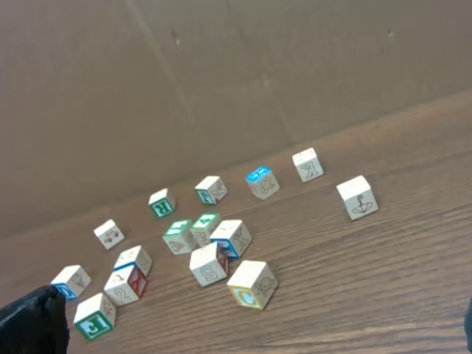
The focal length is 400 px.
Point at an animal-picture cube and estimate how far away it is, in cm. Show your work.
Location: (210, 260)
Endpoints: (192, 272), (226, 256)
Apparent span = sqrt((226 - 192)^2 + (272 - 256)^2) = 38 px
Actual span: about 3.9 cm
Distance = focal length * actual span / apparent span = 400 * 3.9 / 38 = 41.1 cm
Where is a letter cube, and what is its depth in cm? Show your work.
Location: (253, 281)
Endpoints: (239, 304), (267, 264)
Apparent span = sqrt((267 - 239)^2 + (304 - 264)^2) = 49 px
Actual span: about 4.5 cm
Distance = focal length * actual span / apparent span = 400 * 4.5 / 49 = 36.7 cm
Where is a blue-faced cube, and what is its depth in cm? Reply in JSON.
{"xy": [261, 181], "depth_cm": 53.2}
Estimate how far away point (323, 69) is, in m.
0.587
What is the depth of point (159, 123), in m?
0.688
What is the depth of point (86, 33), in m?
0.628
